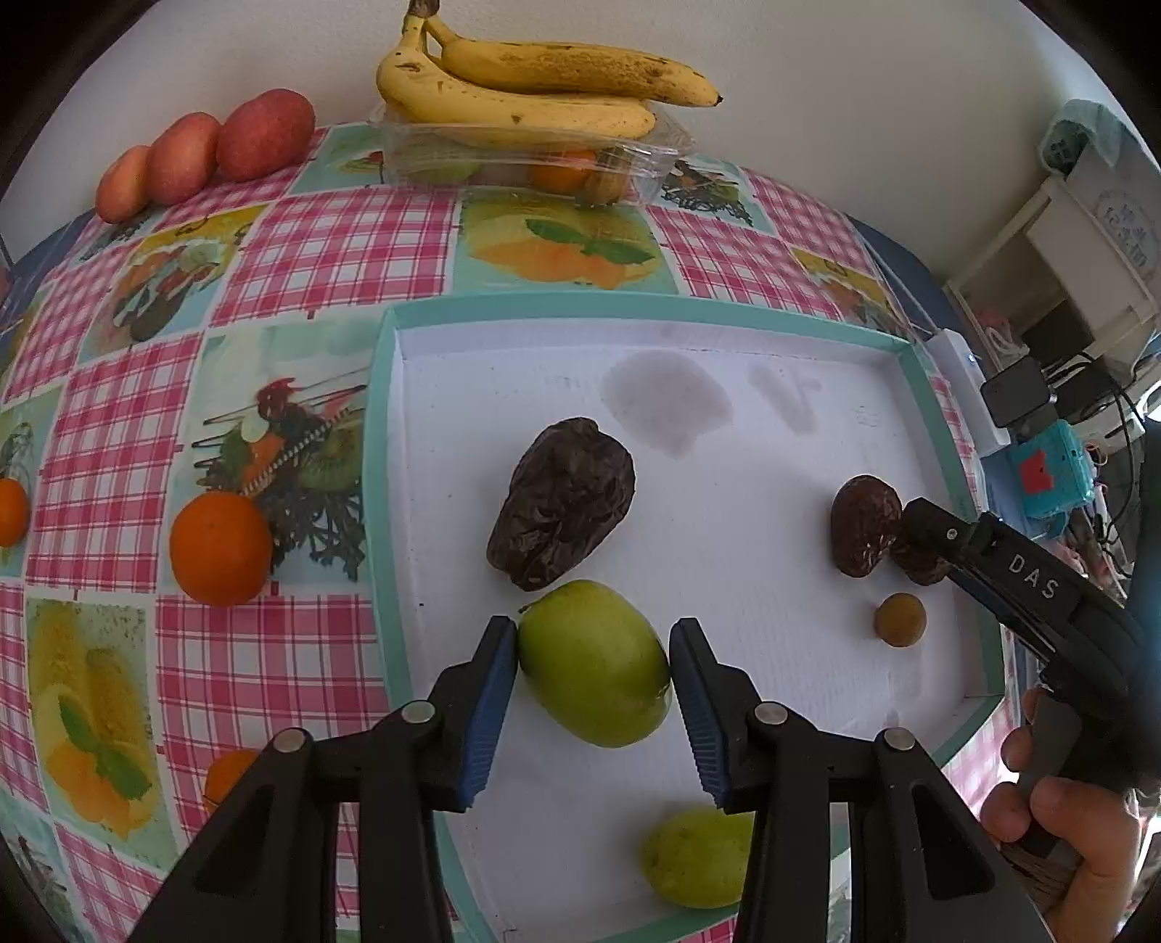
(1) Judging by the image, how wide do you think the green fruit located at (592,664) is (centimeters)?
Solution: It measures about 3.6 cm.
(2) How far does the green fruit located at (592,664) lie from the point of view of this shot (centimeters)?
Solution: Around 10.1 cm.
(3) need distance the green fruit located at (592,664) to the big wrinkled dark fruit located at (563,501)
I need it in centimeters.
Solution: 4.6 cm
